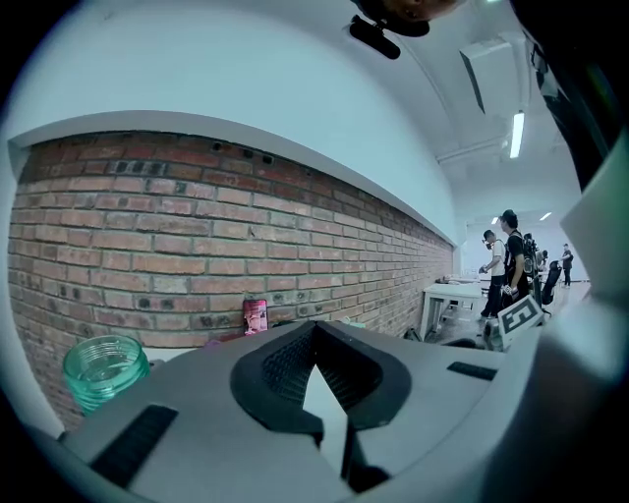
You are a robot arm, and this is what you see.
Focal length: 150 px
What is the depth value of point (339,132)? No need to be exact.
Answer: It's about 54 centimeters away.
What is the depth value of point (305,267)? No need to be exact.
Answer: It's about 59 centimeters away.
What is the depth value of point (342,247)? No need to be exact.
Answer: It's about 71 centimeters away.
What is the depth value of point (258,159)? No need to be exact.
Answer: It's about 50 centimeters away.
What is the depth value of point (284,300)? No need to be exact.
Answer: It's about 54 centimeters away.
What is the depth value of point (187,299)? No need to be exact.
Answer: It's about 36 centimeters away.
